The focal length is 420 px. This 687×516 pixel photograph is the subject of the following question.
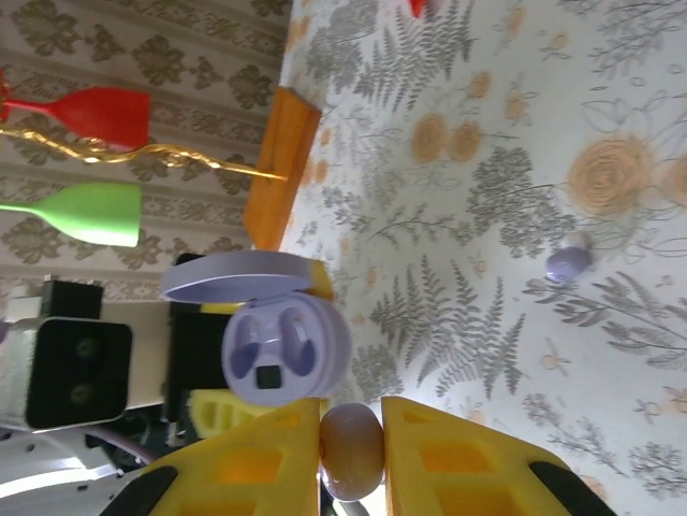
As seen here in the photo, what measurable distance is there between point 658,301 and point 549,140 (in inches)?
4.20

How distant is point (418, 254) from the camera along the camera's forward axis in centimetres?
33.5

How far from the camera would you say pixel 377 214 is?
38.5 centimetres

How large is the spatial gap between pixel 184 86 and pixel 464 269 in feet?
1.771

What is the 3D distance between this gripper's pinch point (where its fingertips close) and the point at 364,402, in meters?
0.306

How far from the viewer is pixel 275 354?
15.1cm

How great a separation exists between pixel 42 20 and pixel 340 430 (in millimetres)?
677

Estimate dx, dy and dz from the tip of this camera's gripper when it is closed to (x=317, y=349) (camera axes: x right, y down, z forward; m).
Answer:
(-0.011, -0.005, 0.048)

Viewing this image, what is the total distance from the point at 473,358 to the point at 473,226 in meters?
0.089

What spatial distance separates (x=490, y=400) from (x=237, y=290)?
0.621ft

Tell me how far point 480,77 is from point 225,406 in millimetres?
264

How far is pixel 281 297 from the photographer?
154mm

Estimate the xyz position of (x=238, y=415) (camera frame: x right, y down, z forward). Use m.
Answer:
(-0.042, 0.062, 0.164)

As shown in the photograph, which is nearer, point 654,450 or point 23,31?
point 654,450

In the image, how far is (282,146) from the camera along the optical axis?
54.0cm

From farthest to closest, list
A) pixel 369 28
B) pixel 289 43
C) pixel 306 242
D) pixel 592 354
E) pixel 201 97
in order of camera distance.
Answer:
pixel 201 97
pixel 289 43
pixel 306 242
pixel 369 28
pixel 592 354

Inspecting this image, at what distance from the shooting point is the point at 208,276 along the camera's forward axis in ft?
0.438

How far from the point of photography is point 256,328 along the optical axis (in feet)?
0.528

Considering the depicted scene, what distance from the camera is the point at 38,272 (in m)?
0.602

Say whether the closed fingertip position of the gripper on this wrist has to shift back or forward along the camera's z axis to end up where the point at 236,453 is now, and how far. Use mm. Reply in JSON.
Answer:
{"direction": "back", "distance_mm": 23}

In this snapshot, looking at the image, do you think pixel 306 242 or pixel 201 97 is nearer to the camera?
pixel 306 242

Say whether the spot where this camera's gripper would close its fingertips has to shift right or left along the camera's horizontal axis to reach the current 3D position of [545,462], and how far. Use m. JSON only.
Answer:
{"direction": "right", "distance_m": 0.029}

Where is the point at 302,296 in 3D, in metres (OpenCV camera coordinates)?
(-0.016, 0.014, 0.148)

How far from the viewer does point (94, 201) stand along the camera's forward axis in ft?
1.709

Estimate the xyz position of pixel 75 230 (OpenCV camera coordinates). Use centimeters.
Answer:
(-34.2, -3.4, 52.3)

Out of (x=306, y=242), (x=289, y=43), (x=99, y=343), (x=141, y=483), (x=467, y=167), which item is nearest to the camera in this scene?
(x=141, y=483)
